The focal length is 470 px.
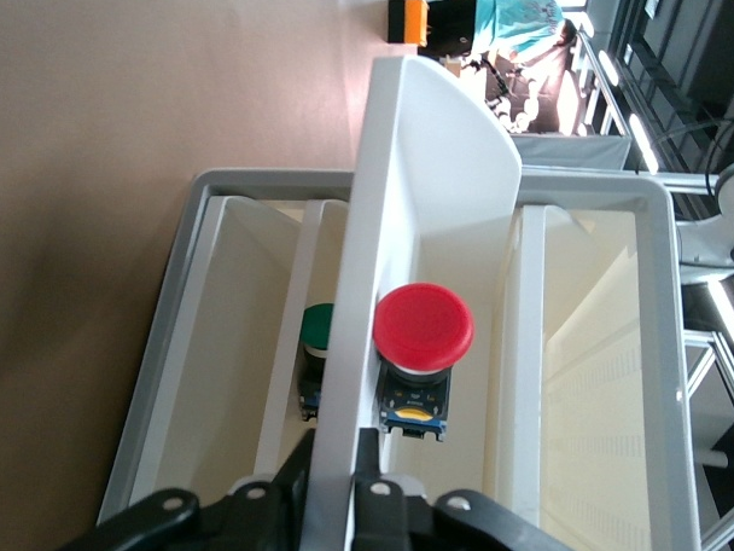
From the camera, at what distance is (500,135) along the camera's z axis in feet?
0.703

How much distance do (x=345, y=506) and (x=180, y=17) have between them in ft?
0.952

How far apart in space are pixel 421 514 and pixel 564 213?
217 mm

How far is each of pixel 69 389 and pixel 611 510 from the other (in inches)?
13.18

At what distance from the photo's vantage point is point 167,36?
0.895ft

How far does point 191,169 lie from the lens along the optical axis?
0.308 meters

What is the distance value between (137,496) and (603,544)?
30.0 centimetres

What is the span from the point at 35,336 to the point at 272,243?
178 mm

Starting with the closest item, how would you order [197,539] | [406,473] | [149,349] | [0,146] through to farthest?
[197,539] < [0,146] < [149,349] < [406,473]

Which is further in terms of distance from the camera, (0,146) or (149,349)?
(149,349)

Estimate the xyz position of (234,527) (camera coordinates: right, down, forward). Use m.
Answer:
(-0.028, 0.053, 0.098)

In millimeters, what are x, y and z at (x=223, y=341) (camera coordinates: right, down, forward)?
(-98, 45, 320)

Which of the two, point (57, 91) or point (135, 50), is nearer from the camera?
point (57, 91)

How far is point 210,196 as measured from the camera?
12.15 inches

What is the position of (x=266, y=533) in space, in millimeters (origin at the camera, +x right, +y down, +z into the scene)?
(-21, 53, 94)

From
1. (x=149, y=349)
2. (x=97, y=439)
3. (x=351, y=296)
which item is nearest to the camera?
(x=351, y=296)

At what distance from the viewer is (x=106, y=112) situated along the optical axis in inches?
9.20

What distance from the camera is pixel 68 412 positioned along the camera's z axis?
22.6 cm

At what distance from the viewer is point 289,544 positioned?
11.5cm

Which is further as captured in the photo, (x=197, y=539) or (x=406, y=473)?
(x=406, y=473)

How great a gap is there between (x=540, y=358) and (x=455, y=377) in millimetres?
108

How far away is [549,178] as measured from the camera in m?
0.267

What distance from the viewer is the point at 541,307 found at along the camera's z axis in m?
0.251
